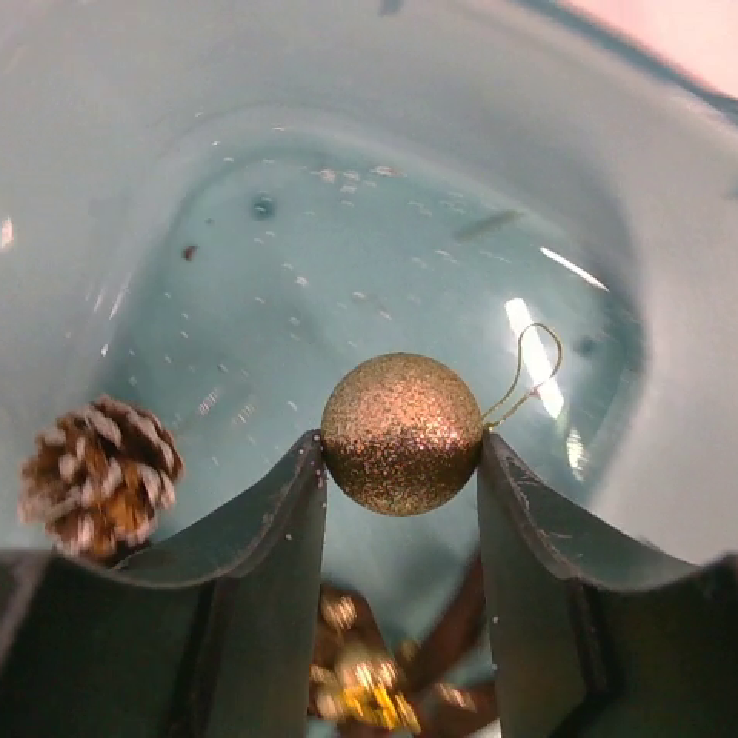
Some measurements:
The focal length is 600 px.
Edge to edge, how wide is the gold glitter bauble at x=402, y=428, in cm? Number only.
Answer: 3.6
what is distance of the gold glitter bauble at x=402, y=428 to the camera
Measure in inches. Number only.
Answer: 5.0
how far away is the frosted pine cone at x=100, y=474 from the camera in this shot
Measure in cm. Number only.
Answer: 16.9
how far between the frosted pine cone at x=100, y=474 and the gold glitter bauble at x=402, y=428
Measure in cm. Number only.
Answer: 9.7
